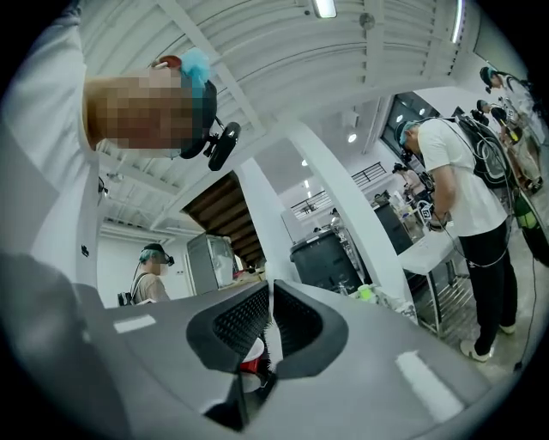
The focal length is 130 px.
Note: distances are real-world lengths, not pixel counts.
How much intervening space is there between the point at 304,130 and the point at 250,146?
69.2cm

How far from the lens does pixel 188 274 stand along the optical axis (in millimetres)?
2786

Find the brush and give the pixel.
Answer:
[269,344]

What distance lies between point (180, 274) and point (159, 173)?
263.9 cm

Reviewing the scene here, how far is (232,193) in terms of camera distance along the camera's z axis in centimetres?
225.2

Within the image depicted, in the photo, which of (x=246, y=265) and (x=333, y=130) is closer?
(x=246, y=265)

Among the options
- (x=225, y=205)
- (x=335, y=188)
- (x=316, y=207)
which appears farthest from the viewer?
(x=316, y=207)

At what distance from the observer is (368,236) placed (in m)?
0.850

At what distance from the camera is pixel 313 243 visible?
129.0 centimetres

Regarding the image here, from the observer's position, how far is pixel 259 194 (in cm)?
194.2

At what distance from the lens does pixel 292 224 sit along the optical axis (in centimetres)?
280.5

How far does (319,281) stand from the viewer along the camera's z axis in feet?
3.872

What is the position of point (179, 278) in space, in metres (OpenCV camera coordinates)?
(-2.442, 1.573, 2.740)

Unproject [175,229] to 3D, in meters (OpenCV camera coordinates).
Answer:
(-2.231, 0.253, 2.516)

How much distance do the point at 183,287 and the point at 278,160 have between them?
529.2cm

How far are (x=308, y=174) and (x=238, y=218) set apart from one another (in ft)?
14.743

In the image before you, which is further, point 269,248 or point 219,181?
point 219,181

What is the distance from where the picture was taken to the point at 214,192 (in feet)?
6.945
